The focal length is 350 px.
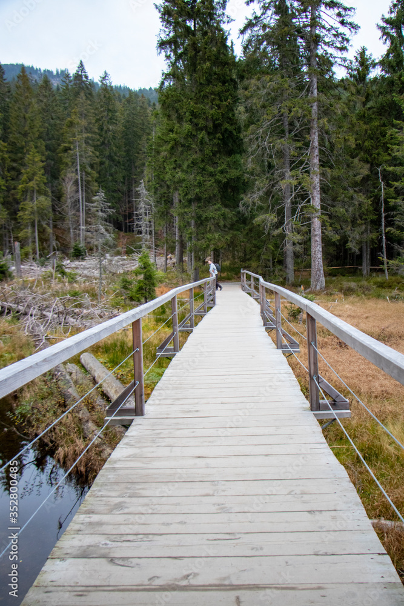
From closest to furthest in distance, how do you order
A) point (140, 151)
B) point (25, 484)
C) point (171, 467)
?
point (171, 467), point (25, 484), point (140, 151)

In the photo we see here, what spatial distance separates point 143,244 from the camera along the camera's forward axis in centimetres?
3275

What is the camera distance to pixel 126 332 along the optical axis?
9461 mm

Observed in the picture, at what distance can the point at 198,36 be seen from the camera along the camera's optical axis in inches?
772

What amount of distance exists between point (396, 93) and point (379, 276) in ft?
37.6

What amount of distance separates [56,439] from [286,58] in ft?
72.3

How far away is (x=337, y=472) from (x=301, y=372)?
4.65 meters

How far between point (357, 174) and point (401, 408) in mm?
20221

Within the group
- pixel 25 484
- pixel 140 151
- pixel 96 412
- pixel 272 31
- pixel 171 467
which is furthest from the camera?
pixel 140 151

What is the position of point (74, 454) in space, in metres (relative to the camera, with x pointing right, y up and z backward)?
(-1.80, -2.13, -4.89)

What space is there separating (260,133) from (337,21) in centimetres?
558

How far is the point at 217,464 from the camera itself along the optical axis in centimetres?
260

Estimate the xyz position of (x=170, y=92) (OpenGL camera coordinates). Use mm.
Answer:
(-1775, 11859, -19500)

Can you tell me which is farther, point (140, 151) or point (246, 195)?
point (140, 151)

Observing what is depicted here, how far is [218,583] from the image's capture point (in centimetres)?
159

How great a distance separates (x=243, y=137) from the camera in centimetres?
1956

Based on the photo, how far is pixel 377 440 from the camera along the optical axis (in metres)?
4.30

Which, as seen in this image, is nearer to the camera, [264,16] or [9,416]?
[9,416]

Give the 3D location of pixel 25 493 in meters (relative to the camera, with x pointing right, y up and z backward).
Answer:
(-2.21, -2.38, -4.33)

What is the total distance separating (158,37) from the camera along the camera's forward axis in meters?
19.6

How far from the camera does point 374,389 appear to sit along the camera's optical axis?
5.87 m

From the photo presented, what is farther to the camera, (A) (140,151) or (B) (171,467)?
(A) (140,151)

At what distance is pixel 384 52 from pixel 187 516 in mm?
29452
